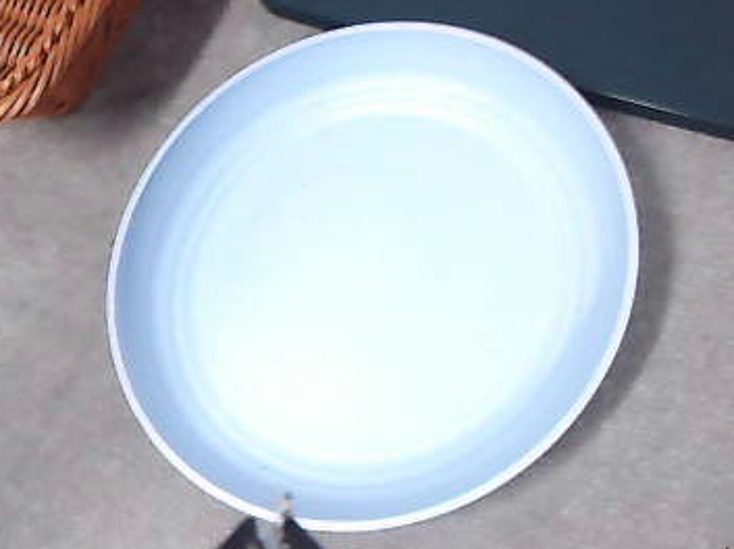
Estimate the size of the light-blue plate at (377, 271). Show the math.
Physical size ~ 19.8 cm
Edge pixels: (109, 277), (637, 277)
Apparent size = 637 - 109 = 528 px
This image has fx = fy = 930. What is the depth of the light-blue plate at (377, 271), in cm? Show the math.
Distance = focal length * physical size / apparent size = 930 * 19.8 / 528 = 34.9 cm
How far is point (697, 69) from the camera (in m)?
0.346
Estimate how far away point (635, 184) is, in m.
0.346
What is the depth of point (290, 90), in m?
0.391
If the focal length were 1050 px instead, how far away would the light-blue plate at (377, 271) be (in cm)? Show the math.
Distance = focal length * physical size / apparent size = 1050 * 19.8 / 528 = 39.4 cm
